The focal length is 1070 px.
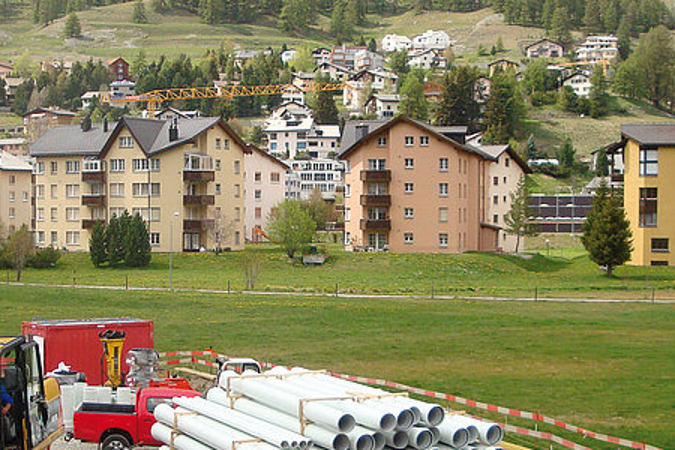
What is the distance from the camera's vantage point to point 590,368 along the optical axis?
3172 cm

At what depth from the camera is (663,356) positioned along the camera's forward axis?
113ft

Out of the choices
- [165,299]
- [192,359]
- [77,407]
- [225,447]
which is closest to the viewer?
[225,447]

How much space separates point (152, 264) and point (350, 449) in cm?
6069

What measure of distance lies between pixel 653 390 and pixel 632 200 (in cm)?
5369

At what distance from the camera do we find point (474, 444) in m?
18.1

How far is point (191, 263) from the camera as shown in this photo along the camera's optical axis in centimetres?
7659

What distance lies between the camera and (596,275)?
70.8m

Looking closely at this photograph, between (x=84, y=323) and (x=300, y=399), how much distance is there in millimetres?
11261

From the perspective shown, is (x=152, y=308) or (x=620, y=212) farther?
(x=620, y=212)

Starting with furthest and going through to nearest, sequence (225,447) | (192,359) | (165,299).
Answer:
(165,299) → (192,359) → (225,447)

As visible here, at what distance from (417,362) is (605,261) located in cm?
3845

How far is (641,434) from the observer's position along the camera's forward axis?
22787 millimetres

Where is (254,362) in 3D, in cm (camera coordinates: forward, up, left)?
(2514, -326, 199)

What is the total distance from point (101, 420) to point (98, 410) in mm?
224

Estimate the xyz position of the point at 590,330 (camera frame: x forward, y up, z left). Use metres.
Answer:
(40.82, -3.98, -9.36)

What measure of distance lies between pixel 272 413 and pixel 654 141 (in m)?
65.0

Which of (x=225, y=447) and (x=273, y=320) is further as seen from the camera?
(x=273, y=320)

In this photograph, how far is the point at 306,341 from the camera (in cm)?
3684

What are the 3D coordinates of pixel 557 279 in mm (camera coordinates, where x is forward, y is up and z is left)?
(67372, -3432, -13437)

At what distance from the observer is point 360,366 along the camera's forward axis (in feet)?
102

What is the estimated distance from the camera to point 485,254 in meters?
80.1
